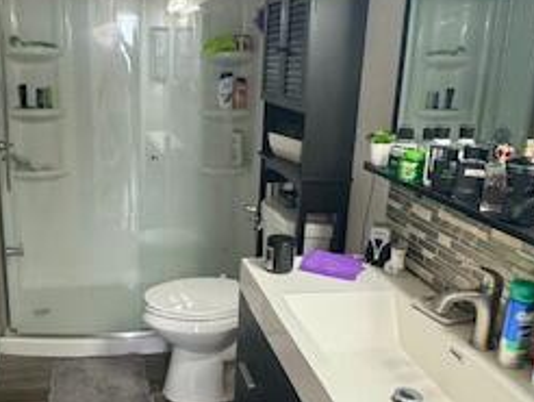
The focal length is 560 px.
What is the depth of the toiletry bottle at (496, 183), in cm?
123.6
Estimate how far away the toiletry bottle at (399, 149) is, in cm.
157.8
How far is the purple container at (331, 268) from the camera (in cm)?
169.7
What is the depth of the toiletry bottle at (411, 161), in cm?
150.7
